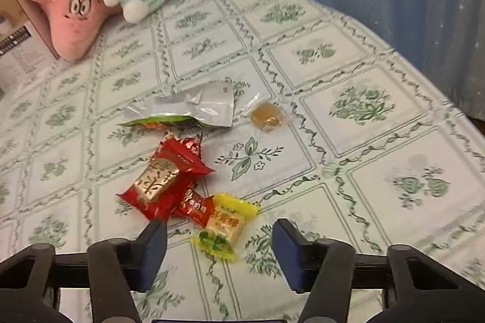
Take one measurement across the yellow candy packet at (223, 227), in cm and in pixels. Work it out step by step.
Physical size ≈ 4.3 cm
Edge pixels: (210, 255), (237, 198)
Size in the image = √((237 − 210)² + (255 − 198)²) = 63 px
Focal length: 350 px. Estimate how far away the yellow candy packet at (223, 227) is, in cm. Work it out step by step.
Depth = focal length × physical size / size in the image = 350 × 4.3 / 63 = 23.9 cm
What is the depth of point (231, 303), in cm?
20.1
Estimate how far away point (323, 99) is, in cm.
28.6
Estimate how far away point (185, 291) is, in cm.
21.7
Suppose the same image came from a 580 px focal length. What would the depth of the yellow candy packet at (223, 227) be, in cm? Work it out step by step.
Depth = focal length × physical size / size in the image = 580 × 4.3 / 63 = 39.6 cm
